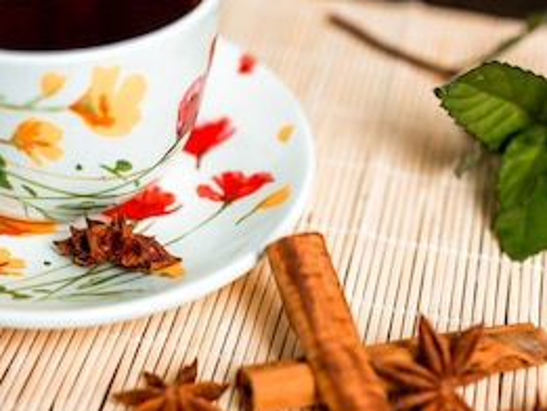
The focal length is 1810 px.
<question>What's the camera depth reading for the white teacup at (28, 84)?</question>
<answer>~46.3 cm</answer>
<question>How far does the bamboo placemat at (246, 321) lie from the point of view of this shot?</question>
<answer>~49.1 cm</answer>
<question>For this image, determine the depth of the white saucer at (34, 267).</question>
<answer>~49.5 cm</answer>
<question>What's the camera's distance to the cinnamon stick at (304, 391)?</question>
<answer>~45.6 cm</answer>
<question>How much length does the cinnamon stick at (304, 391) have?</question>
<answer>~7.8 cm</answer>
